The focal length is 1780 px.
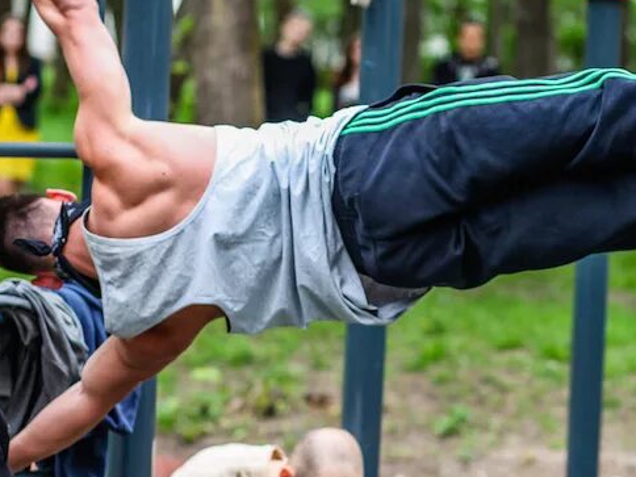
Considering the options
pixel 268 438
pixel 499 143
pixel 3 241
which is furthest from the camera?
pixel 268 438

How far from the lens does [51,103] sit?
1106 inches

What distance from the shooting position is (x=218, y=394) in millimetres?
9179

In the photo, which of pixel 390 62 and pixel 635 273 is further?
pixel 635 273

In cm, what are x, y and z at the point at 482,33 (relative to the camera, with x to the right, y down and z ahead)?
(102, -127, 1100)

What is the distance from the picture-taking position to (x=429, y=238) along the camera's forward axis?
11.6ft

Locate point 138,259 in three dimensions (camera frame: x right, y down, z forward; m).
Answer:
(-0.35, 0.04, 3.55)

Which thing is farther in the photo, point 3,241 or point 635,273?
point 635,273

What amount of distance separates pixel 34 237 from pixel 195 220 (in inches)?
29.7

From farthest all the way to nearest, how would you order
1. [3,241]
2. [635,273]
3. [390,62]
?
[635,273], [390,62], [3,241]

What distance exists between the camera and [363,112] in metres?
3.68

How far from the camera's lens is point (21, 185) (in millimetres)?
13377

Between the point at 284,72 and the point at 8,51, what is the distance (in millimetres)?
1808

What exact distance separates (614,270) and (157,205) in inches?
396

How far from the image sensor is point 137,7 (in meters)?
4.24

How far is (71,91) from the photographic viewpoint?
27.8 m

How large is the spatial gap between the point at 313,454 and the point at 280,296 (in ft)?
2.34

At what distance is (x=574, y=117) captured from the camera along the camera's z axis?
3417 mm

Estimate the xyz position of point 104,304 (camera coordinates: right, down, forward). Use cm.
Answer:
(-42, 13, 360)

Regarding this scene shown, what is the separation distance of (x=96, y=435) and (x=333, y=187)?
38.9 inches

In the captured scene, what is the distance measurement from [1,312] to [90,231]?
1.75 ft

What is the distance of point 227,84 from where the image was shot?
42.6ft
